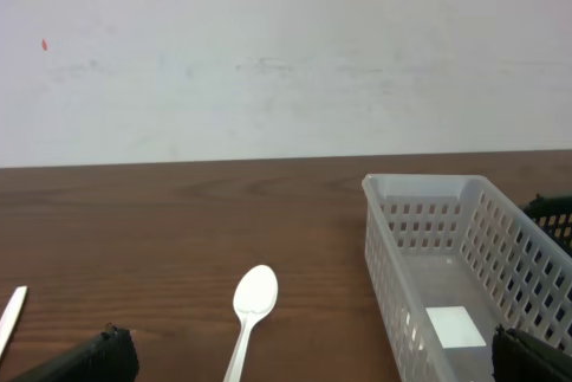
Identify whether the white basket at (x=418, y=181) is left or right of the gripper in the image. right
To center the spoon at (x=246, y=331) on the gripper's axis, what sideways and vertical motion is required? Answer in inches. 2.0 in left, 6.0 in down
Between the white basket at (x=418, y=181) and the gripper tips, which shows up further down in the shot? the gripper tips
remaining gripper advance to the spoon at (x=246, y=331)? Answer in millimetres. 169 mm
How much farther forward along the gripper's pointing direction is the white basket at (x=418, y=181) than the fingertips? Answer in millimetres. 279 mm
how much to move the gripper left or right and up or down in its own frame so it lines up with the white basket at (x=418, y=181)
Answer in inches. 4.2 in right, 2.5 in down
